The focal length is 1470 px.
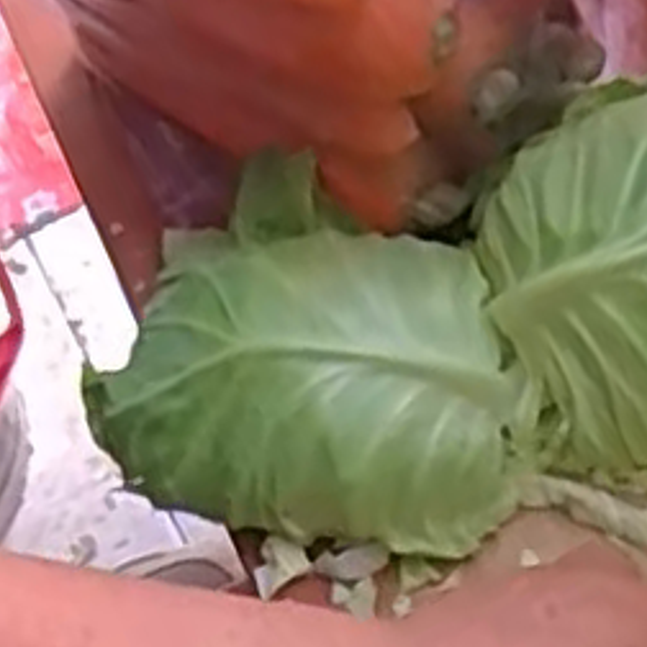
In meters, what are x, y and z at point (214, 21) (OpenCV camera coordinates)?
(-0.035, -0.099, 0.503)

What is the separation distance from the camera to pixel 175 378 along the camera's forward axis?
1.595 feet

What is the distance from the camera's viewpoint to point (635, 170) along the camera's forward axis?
46.3 centimetres

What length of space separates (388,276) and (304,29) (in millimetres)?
82

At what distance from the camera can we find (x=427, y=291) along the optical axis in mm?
488

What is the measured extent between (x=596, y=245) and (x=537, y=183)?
1.24 inches

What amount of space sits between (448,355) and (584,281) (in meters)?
0.052

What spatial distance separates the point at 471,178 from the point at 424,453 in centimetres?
11.1

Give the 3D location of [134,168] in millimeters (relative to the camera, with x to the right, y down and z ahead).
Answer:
(-73, -60, 590)

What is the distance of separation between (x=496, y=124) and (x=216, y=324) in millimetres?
122

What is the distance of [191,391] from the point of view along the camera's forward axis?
48.2 centimetres

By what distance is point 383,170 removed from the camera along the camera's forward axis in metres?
0.506

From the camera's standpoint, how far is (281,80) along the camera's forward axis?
0.499 metres

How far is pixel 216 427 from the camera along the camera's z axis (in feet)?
1.564

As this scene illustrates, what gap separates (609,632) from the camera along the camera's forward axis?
345 mm

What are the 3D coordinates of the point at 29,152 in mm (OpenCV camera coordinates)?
(-179, -103, 939)

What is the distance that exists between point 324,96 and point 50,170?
47.5 cm

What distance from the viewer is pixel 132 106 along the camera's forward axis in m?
0.602
